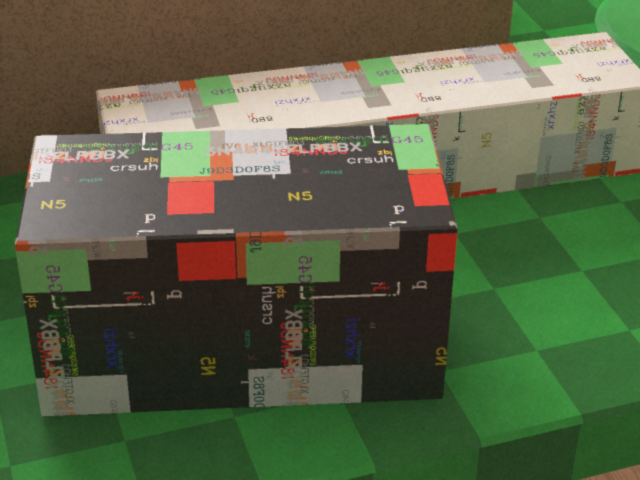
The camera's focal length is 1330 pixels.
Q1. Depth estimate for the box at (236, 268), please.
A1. around 15.3 inches

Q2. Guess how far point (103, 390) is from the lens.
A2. around 16.3 inches

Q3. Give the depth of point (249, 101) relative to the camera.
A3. around 19.6 inches

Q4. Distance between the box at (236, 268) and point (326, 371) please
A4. around 1.9 inches

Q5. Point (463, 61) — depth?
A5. around 20.6 inches

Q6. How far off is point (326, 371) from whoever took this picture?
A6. around 16.4 inches

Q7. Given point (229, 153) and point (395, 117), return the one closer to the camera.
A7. point (229, 153)

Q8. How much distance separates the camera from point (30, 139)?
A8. around 20.6 inches

